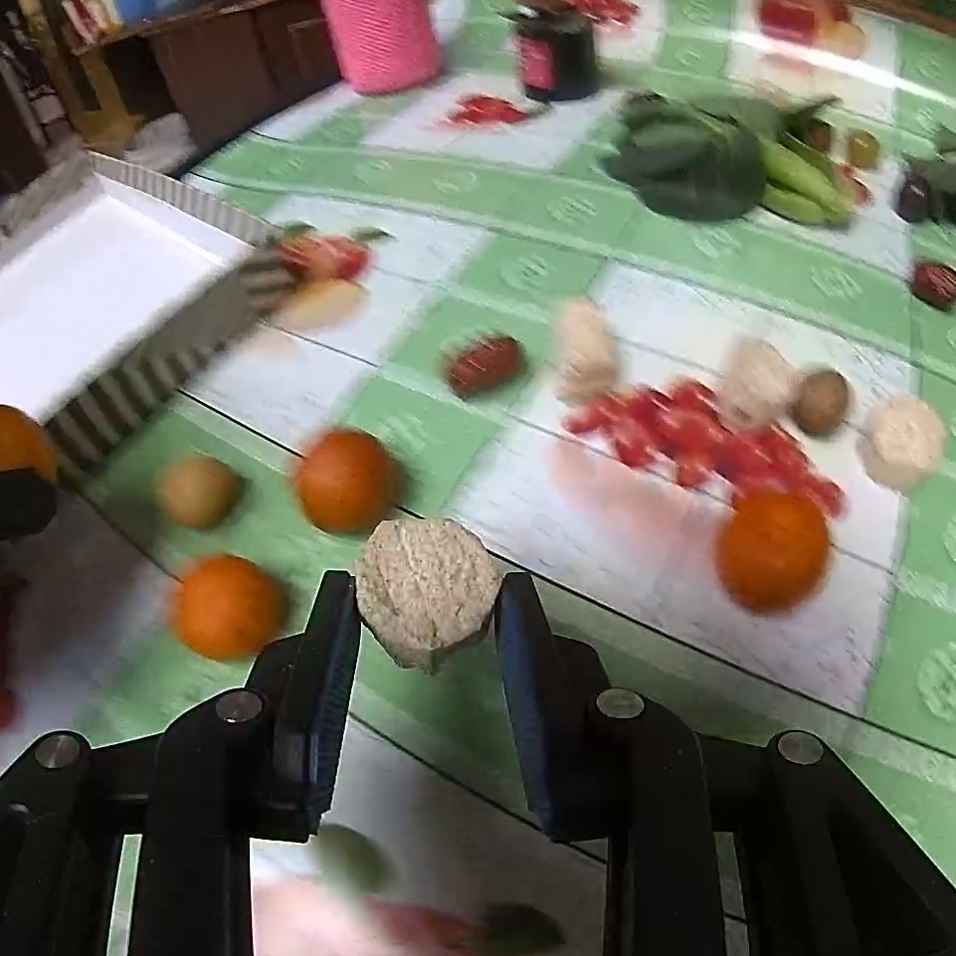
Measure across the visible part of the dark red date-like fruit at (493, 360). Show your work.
Real size ≈ 2.9 cm
Endpoints: (447, 384), (523, 346)
Size in pixels = √((523 − 447)² + (384 − 346)²) = 85 px
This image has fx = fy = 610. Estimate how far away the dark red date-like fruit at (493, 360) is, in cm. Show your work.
Depth = focal length × real size / size in pixels = 610 × 2.9 / 85 = 20.8 cm
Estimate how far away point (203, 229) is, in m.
0.29
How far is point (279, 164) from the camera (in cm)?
37.1
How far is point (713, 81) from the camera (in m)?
0.37
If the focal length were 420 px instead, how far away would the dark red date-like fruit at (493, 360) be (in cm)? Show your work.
Depth = focal length × real size / size in pixels = 420 × 2.9 / 85 = 14.3 cm
